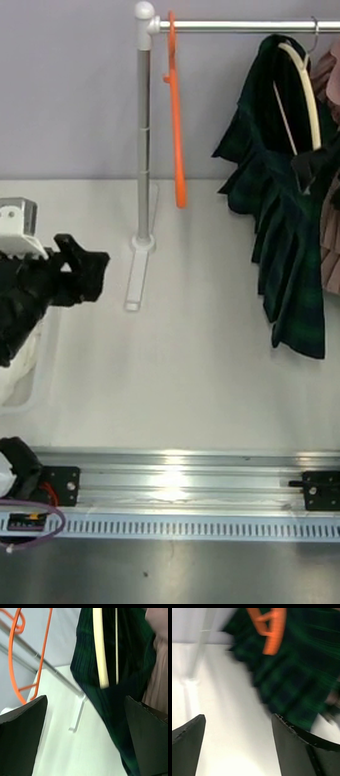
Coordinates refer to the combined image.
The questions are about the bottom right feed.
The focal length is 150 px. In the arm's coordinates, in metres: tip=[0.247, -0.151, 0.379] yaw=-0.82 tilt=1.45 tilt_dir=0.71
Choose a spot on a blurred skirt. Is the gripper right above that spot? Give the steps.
Blurred skirt: pixel (296, 675)
Spot straight below the gripper: (201, 768)
Gap right in the image ≈ 0.241 m
Gap up in the image ≈ 0.246 m
Image right, in the arm's axes = (cos(yaw), sin(yaw)) = (cos(-0.82), sin(-0.82)) = (0.682, -0.731)
Image up, in the arm's axes = (-sin(yaw), cos(yaw)) = (0.731, 0.682)
Move = gap right × image right + gap up × image up = 0.241 × (0.682, -0.731) + 0.246 × (0.731, 0.682) = (0.344, -0.008) m
Target = tip + move = (0.247, -0.151) + (0.344, -0.008) = (0.591, -0.159) m
Distance to move = √(0.344² + (-0.008)²) = 0.344 m
Lined up (within 0.02 m)? 0.344 ≥ 0.02, so no
